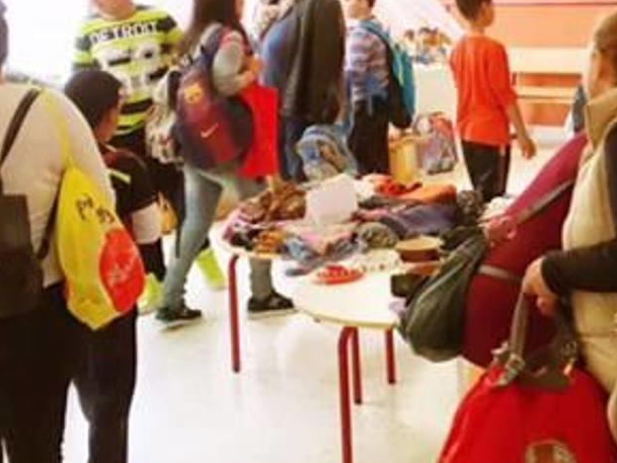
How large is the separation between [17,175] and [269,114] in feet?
7.09

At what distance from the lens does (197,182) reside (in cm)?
465

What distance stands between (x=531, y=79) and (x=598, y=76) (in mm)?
6741

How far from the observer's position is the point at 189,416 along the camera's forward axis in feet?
12.7

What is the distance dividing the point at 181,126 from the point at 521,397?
2.50 m

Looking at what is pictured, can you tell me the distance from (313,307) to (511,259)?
87cm

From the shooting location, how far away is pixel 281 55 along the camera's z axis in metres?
4.85

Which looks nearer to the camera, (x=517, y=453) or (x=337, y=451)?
(x=517, y=453)

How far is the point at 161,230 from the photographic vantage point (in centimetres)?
362

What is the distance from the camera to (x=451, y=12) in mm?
8644

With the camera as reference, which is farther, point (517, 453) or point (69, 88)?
point (69, 88)

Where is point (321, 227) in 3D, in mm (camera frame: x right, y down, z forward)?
(37, -11, 3585)

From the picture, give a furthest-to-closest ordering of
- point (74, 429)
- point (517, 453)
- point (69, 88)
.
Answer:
1. point (74, 429)
2. point (69, 88)
3. point (517, 453)

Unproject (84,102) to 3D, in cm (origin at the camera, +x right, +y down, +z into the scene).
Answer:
(-55, -32, 311)

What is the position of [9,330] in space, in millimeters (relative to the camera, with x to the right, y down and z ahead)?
(-591, 195, 2513)

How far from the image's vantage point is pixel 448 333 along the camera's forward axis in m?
2.37

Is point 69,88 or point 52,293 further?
point 69,88

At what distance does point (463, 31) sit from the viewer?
7619mm

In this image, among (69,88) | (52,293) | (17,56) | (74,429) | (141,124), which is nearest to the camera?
(52,293)

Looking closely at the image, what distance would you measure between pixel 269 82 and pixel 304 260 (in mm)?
1609

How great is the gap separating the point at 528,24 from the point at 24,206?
22.2 ft

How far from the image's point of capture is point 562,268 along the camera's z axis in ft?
6.97

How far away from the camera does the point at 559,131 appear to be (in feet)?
28.6
